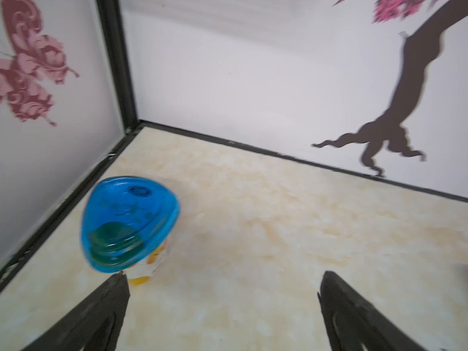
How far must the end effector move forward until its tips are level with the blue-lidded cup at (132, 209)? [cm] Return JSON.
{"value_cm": 9.9}
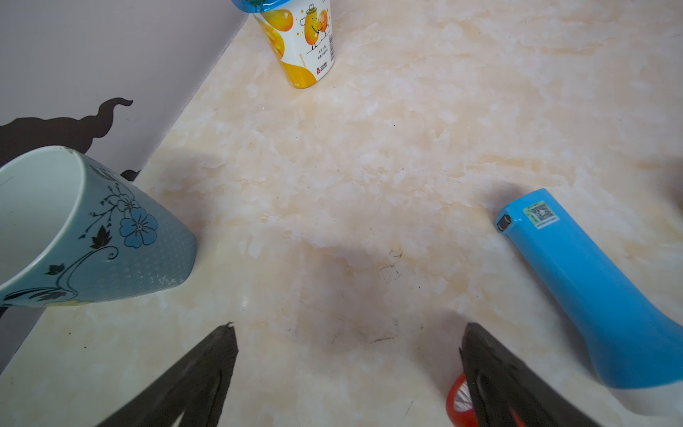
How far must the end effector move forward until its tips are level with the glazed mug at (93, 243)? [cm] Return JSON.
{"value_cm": 4.3}
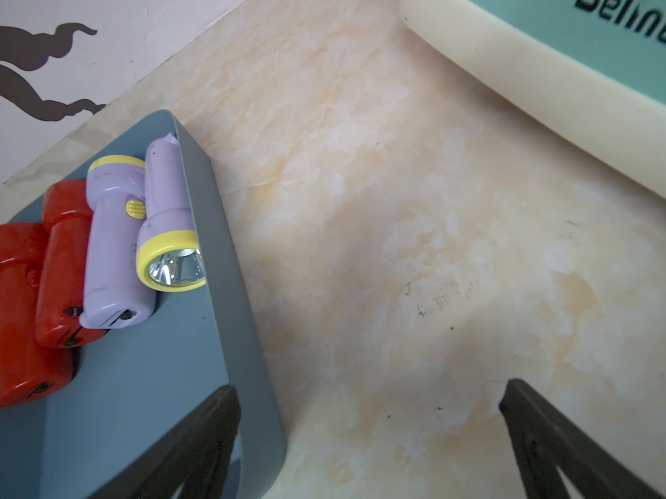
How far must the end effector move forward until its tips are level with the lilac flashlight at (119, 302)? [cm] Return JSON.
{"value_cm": 8.0}
